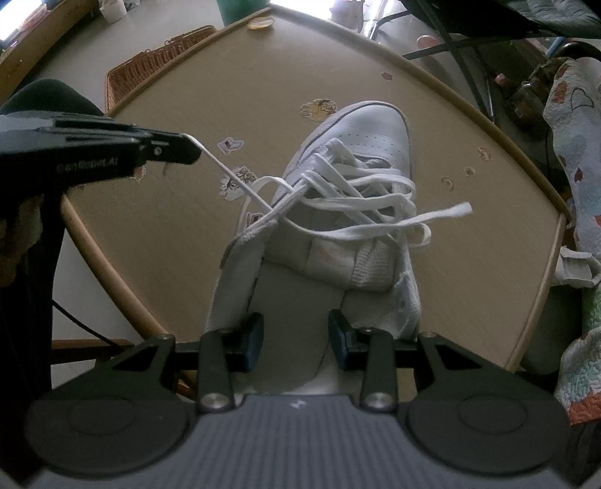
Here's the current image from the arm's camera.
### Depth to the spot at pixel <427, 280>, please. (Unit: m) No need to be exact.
0.20 m

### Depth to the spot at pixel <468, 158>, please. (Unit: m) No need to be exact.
0.23 m

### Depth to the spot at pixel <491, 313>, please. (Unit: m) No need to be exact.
0.19 m

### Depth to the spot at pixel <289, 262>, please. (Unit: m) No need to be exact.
0.13 m

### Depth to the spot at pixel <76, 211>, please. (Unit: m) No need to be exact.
0.20 m

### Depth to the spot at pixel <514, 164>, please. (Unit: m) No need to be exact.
0.23 m

